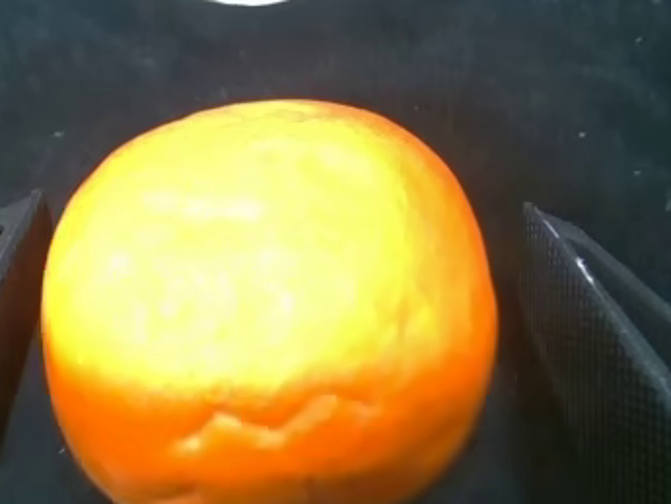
Q: If I'm looking through this camera, how far away is the orange seen at (x=267, y=335)? I need it in centimeters. Return JSON.
A: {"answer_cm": 7.1}
Q: What's the z-distance of the spot at pixel (x=253, y=113) from the camera? I need it in centimeters. Return JSON.
A: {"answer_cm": 8.9}
Q: camera to the spot at pixel (x=553, y=300) distance pls
I need it in centimeters. Return JSON.
A: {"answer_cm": 11.6}
Q: Find the distance between the spot at pixel (x=224, y=144) and the camera. I need it in centimeters. Return JSON.
A: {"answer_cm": 8.4}
Q: Quick one: depth of the spot at pixel (x=176, y=503)? I need it in centimeters. Return JSON.
A: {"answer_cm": 7.8}
Q: Work out how far the spot at pixel (x=635, y=69) is from the camera's viewpoint. I need it in centimeters. Return JSON.
A: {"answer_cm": 14.6}
Q: How far do you reckon the spot at pixel (x=176, y=503) is from the orange seen at (x=267, y=335)? I need it in centimeters. Return JSON.
A: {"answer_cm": 2.6}
Q: Distance of the spot at pixel (x=224, y=144) relative to the spot at pixel (x=635, y=69)? I need it in centimeters. Return JSON.
A: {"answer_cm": 10.3}
